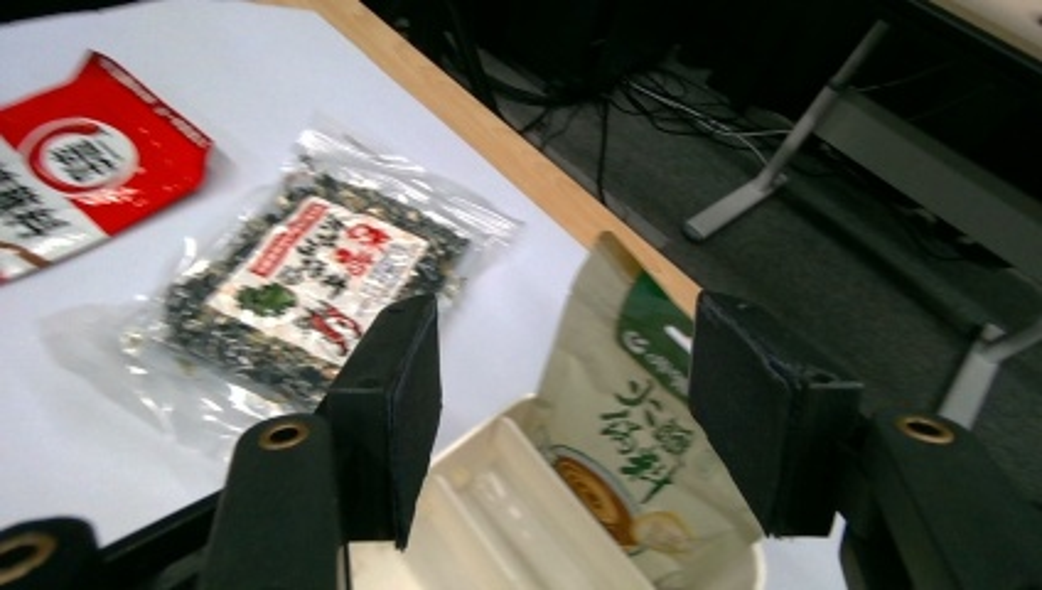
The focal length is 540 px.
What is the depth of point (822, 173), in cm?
184.5
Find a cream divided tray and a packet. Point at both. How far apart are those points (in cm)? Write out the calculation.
Cream divided tray: pixel (507, 534), depth ~ 30.3 cm
Packet: pixel (610, 424), depth ~ 26.6 cm
Gap across the image ~ 8.9 cm
Depth gap = 30.3 - 26.6 = 3.7 cm
Distance = sqrt(gap across the image**2 + depth gap**2) = sqrt(8.9**2 + 3.7**2) = 9.6 cm
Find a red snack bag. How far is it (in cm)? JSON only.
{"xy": [101, 153], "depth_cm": 39.6}
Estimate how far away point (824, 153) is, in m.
1.876
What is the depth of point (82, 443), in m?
0.288
